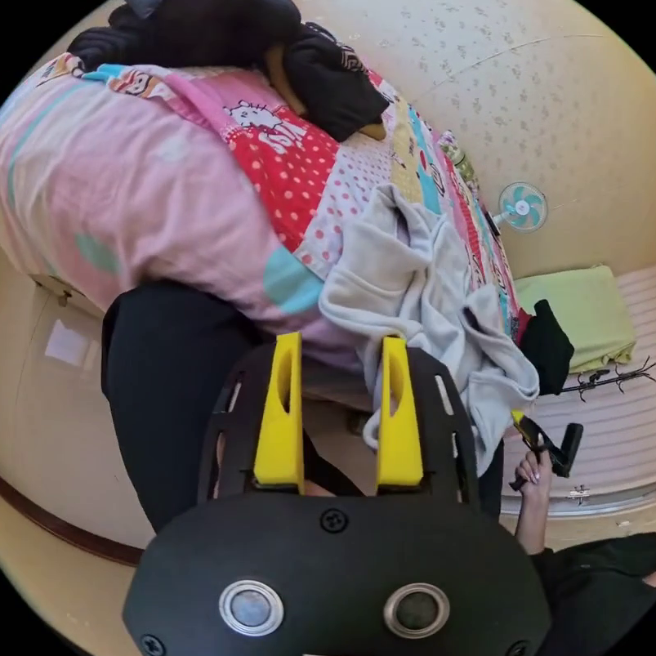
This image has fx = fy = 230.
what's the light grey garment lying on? the bed
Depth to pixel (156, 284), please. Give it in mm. About 177 millimeters from the camera.
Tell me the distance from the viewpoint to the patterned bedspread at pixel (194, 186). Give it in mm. 156 millimeters.
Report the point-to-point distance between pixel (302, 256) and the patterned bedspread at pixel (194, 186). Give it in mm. 116 millimeters or so.
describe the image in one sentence A black gripper with yellow fingers is held in front of a bed with a colourful patterned cover and clothes on it, with a fan in the background and a person's hand holding another black and yellow device at the right.
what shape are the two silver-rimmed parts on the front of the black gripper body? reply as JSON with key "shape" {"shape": "round"}
